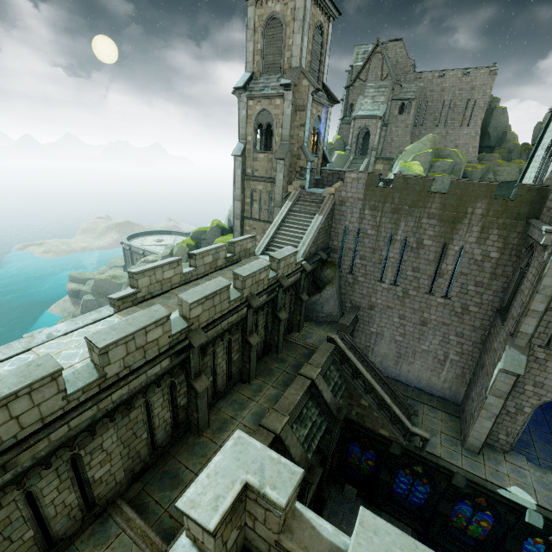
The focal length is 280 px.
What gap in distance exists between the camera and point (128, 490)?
9.33 m

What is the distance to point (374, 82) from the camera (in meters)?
44.2

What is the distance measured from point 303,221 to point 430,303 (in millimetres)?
10401

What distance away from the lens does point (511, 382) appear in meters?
13.9

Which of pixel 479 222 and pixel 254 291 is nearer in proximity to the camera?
pixel 254 291

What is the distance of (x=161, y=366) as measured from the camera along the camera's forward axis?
8.95 m

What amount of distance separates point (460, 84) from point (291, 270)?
152 ft

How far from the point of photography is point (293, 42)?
19.6 meters

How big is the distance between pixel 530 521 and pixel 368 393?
8849 millimetres

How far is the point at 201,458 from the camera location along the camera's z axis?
10500 mm

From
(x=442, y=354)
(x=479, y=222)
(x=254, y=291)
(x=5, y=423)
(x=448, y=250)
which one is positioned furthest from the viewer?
(x=442, y=354)

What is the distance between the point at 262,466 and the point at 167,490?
7771mm

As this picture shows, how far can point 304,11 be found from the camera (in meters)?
18.7

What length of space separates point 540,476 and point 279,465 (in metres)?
19.5

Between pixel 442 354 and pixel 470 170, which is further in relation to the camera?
pixel 470 170

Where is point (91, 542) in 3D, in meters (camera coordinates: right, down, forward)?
(-5.33, 7.73, 7.99)

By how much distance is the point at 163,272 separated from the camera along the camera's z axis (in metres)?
12.3

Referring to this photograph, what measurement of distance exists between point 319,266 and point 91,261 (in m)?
76.2

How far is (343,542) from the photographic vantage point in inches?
159

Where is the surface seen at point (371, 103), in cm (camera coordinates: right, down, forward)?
(1504, -2716, 4356)

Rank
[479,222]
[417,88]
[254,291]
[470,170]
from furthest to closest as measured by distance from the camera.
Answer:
[417,88], [470,170], [479,222], [254,291]

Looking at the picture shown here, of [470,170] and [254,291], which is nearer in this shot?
[254,291]

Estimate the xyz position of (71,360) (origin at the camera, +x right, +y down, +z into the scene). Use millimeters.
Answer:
(-6111, 2509, 8234)
